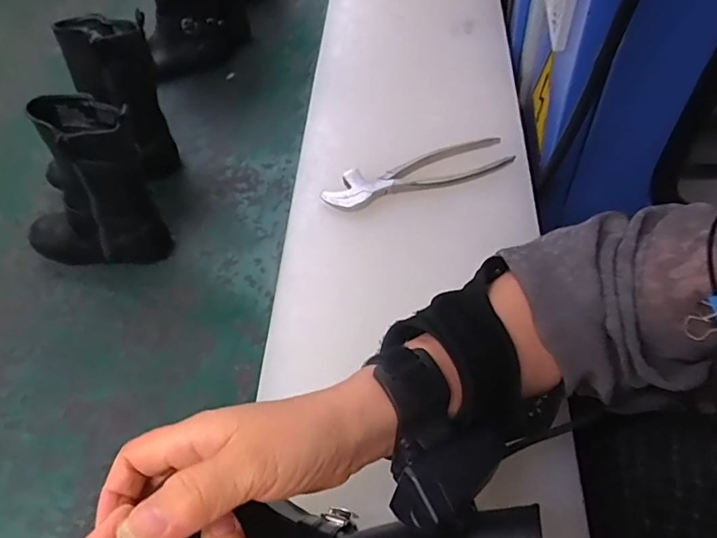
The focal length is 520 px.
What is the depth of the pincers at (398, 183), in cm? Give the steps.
Endpoints: (327, 204), (514, 156)
Actual size: about 19.9 cm
Size in the image = sqrt((514 - 327)^2 + (204 - 156)^2) = 193 px
Distance = focal length * actual size / size in the image = 520 * 19.9 / 193 = 53.6 cm
